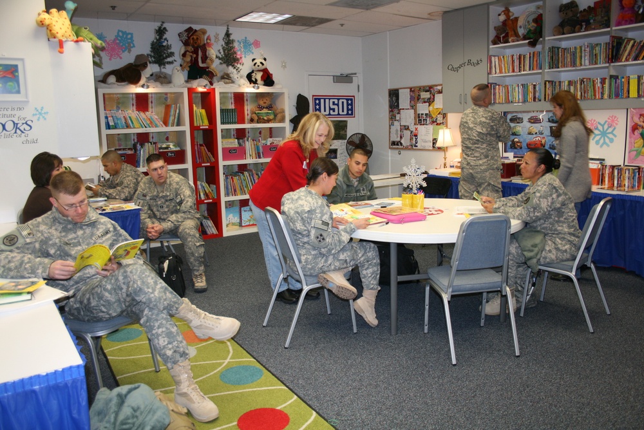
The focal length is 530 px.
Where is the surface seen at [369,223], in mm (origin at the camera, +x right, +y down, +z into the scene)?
(293, 54, 3297)

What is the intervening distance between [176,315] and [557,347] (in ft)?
7.22

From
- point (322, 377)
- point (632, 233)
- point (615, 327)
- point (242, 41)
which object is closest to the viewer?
point (322, 377)

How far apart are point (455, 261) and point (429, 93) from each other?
4506mm

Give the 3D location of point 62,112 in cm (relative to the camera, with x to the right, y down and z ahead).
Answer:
(-201, -79, 412)

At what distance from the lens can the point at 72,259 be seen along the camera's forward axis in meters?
2.71

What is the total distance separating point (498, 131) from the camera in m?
5.27

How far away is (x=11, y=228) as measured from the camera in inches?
149

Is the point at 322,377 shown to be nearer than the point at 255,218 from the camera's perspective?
Yes

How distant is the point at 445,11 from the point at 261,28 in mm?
2348

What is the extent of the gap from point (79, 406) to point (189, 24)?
588cm

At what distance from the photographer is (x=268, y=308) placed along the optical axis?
390 cm

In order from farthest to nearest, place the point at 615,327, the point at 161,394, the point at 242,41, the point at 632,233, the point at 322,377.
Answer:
the point at 242,41 > the point at 632,233 > the point at 615,327 > the point at 322,377 > the point at 161,394

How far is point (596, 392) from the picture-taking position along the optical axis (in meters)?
2.64

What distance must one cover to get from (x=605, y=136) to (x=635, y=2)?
48.2 inches

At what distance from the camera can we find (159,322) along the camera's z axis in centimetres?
247

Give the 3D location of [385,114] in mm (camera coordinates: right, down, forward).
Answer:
(917, -1457, 7691)

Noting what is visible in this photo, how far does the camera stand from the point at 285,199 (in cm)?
325

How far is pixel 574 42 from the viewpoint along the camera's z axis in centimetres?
536

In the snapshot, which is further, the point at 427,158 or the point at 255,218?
the point at 427,158

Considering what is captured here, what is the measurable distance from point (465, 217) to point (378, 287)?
0.73 meters

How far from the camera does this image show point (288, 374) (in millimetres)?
2949

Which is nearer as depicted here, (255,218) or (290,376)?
(290,376)
